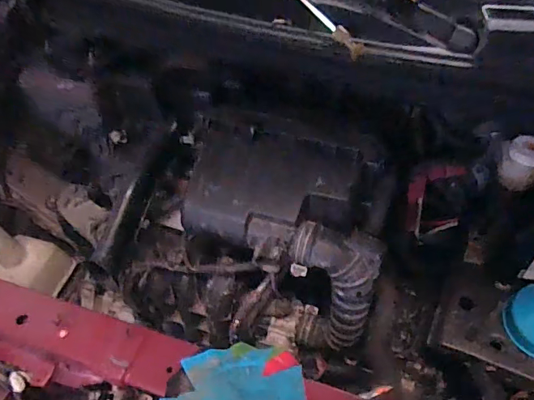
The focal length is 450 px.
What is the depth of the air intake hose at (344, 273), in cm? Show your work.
Edge pixels: (335, 231), (335, 350)
Real size ≈ 17.3 cm
Apparent size = 350 − 231 = 119 px
Depth = focal length × real size / apparent size = 450 × 17.3 / 119 = 65.4 cm
